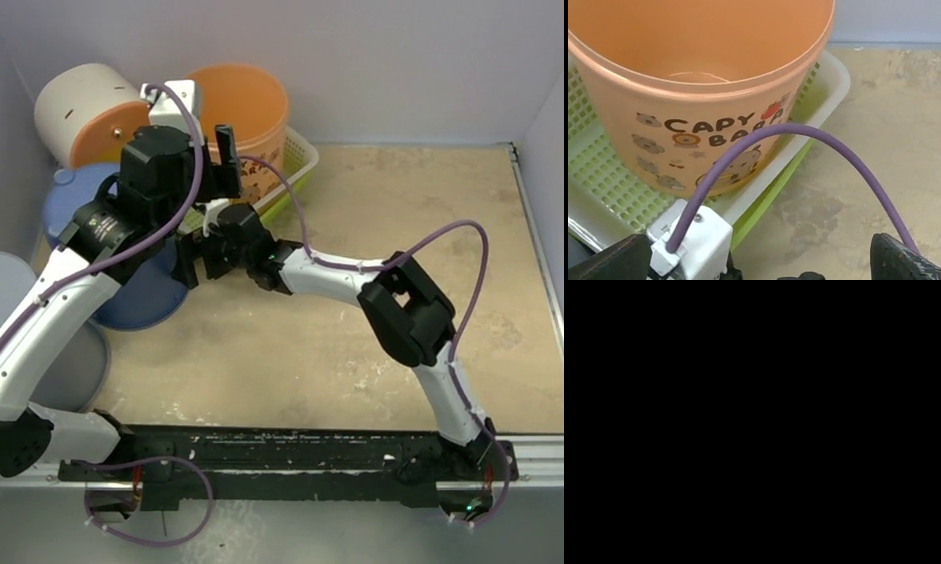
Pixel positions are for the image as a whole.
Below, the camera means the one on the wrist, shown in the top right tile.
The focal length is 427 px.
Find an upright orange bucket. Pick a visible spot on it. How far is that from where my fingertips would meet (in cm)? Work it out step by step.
Where the fingertips would meet: at (762, 240), depth ≈ 14.8 cm
Upright orange bucket: at (695, 49), depth ≈ 51.9 cm
Forward = object depth - fingertip depth = 51.9 - 14.8 = 37.1 cm
Right of the fingertips ≈ -9.9 cm
Down from the fingertips ≈ -17.4 cm
Total distance = sqrt(forward^2 + right^2 + down^2) = sqrt(37.1^2 + (-9.9)^2 + (-17.4)^2) = 42.2 cm
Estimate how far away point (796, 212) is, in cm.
55.4
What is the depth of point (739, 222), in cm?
46.1
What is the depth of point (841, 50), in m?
0.684
